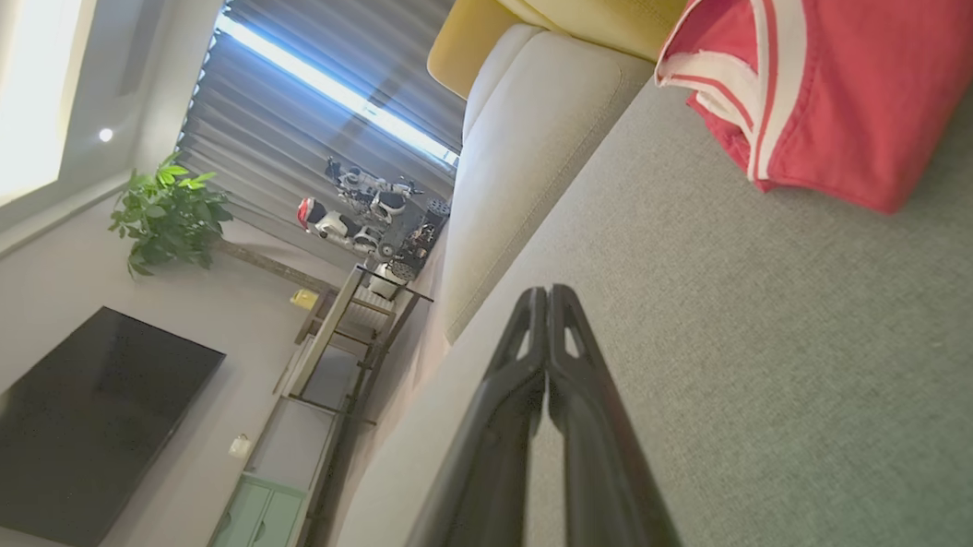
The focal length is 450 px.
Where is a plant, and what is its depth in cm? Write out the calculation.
Position in the image: (171, 215)
Opposite edges: (144, 275), (188, 177)
Size in pixels = sqrt((188 - 144)^2 + (275 - 177)^2) = 107 px
Real size: about 73.0 cm
Depth = focal length * real size / size in pixels = 450 * 73.0 / 107 = 307.0 cm
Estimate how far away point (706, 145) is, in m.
0.268
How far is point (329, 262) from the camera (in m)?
4.177
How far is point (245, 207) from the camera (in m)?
3.894
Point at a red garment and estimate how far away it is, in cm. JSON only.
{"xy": [826, 46], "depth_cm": 16.6}
